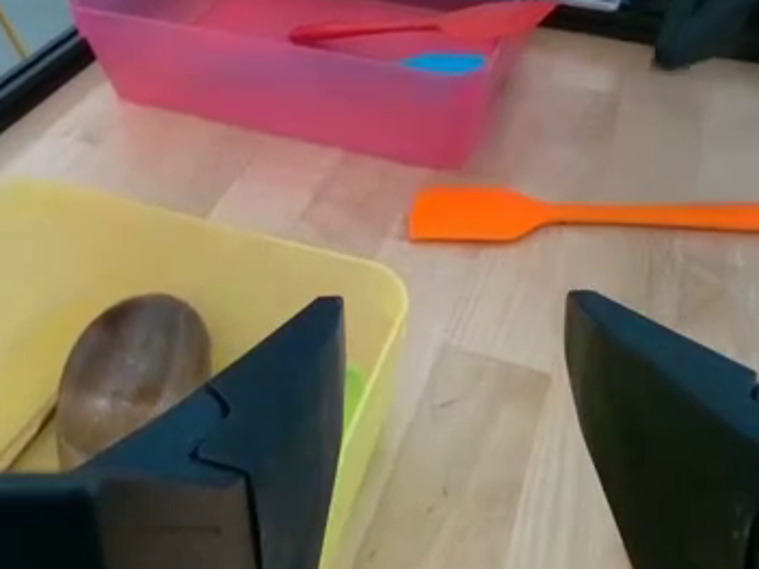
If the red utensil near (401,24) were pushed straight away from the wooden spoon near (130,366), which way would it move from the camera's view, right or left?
right
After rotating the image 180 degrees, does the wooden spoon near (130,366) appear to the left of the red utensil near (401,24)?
no
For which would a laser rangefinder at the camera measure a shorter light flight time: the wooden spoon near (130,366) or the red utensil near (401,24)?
the wooden spoon
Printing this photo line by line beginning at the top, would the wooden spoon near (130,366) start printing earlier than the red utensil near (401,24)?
no
